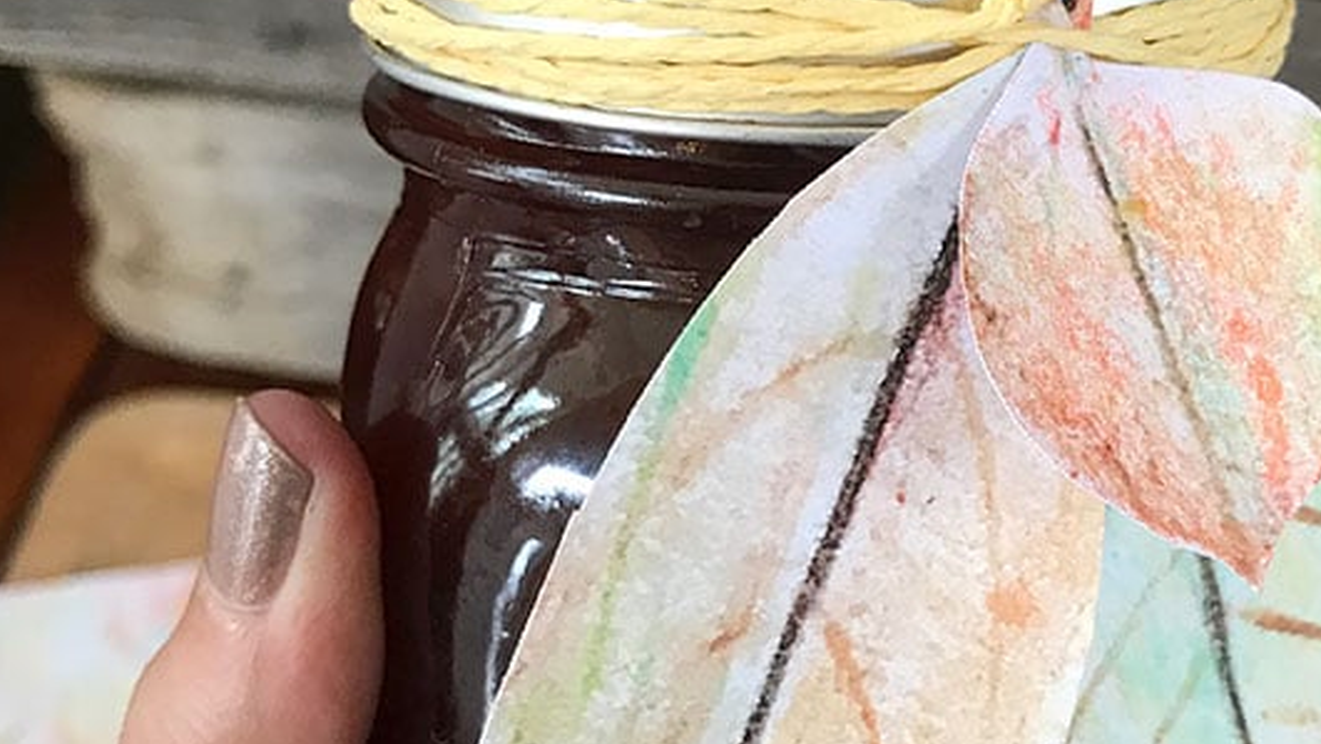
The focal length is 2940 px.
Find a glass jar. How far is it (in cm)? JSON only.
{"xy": [468, 548], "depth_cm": 24.3}
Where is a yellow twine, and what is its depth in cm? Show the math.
Pixel: (782, 21)
Opposite edges: (356, 21), (1289, 21)
Apparent span = 1289 − 356 = 933 px
Actual span ≈ 7.0 cm
Depth = focal length × actual span / apparent span = 2940 × 7.0 / 933 = 22.1 cm
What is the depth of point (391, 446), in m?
0.254
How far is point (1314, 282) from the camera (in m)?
0.218
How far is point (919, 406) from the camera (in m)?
0.219
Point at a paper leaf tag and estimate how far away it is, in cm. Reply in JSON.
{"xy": [752, 732], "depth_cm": 22.1}
